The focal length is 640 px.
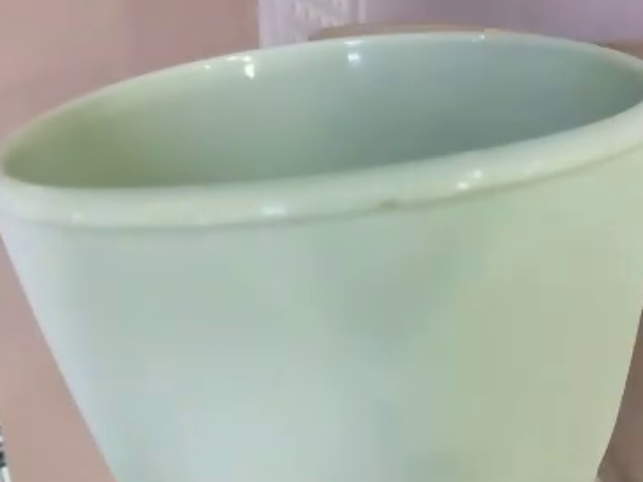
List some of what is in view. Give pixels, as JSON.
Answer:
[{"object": "mint cup", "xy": [339, 354]}]

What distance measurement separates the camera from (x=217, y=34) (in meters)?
0.285

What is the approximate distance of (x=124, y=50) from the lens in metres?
0.298

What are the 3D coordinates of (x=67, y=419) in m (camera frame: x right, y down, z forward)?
(-0.140, 0.094, 0.321)

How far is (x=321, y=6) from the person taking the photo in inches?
9.00

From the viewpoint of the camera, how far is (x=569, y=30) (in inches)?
9.60

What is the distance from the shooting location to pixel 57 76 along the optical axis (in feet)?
1.016

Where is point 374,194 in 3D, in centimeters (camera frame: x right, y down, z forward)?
(0.4, -0.3, 4.7)

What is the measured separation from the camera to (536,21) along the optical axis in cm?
24.7

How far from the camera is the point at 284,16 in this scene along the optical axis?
19.9 centimetres

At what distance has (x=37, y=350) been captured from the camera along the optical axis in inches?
12.75
